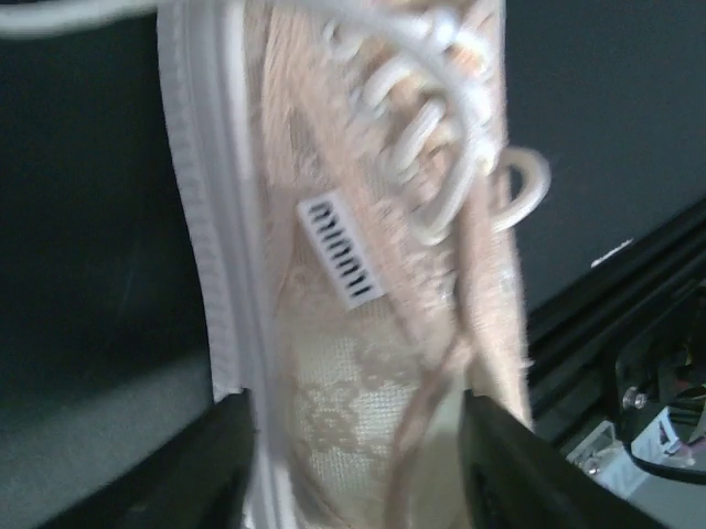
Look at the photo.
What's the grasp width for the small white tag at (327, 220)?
Approximately 1.1cm
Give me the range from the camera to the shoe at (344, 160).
Approximately 9.8cm
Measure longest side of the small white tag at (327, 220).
Approximately 2.7cm
